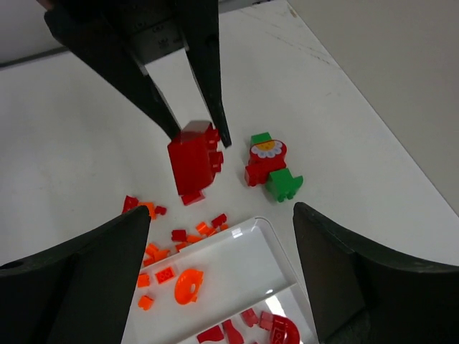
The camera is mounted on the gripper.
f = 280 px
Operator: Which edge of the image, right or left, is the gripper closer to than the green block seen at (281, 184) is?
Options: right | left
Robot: left
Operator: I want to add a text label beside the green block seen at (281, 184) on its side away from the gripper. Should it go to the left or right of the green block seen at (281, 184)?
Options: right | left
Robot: right
